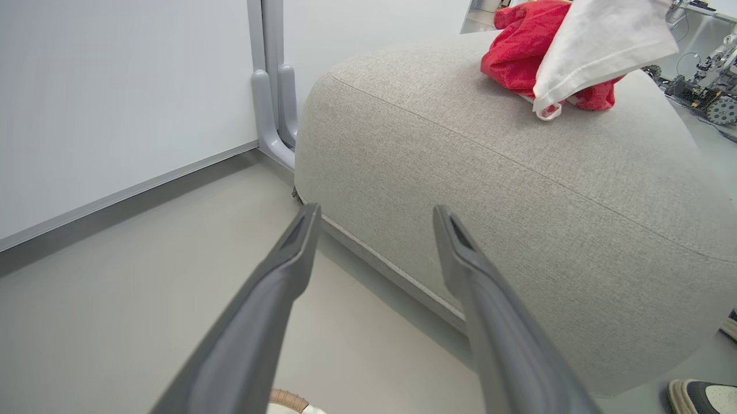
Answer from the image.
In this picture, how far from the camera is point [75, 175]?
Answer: Roughly 16.3 inches from the viewpoint.
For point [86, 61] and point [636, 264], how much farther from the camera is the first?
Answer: 4.7 inches behind.
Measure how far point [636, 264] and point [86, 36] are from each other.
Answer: I'd say 26.9 inches.
